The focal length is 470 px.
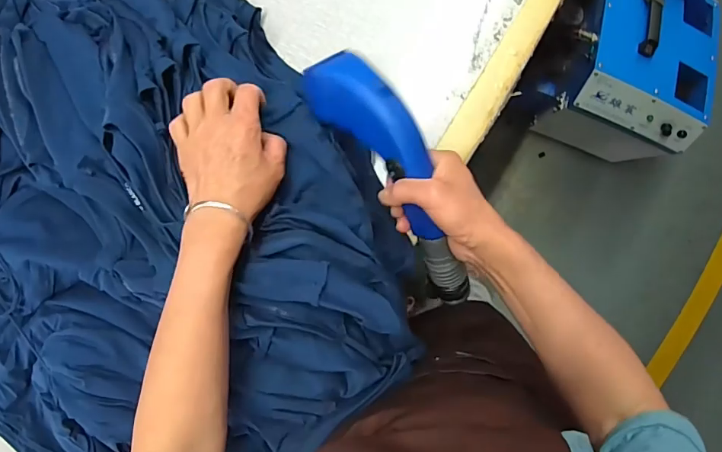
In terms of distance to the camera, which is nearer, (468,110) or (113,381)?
(113,381)

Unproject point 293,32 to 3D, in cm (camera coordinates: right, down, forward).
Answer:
(-7.6, -22.9, 51.7)

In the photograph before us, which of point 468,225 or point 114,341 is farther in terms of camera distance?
point 114,341

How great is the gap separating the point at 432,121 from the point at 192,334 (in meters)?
0.33

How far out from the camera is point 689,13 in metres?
0.68

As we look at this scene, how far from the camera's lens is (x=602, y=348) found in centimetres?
34.9

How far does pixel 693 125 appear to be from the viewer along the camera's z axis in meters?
0.72

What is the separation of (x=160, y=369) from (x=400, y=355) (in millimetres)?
247

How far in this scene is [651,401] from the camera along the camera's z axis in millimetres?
330

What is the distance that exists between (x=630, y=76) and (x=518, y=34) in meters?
0.39

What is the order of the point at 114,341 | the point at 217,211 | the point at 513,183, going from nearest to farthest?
the point at 217,211 < the point at 114,341 < the point at 513,183

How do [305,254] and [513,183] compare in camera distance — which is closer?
[305,254]

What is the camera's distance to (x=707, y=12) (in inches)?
26.29

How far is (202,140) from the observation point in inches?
14.74

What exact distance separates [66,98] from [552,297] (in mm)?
504

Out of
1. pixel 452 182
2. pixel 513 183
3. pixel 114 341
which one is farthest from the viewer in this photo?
pixel 513 183

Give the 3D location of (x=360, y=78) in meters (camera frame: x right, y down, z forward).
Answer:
(0.001, -0.128, 0.394)

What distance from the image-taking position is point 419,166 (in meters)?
0.41

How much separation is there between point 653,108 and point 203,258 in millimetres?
796

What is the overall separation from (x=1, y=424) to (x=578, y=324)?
0.82 meters

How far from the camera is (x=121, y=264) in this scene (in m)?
0.43

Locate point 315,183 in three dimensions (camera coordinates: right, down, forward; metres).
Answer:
(-0.044, -0.041, 0.452)

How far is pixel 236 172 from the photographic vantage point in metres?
0.37
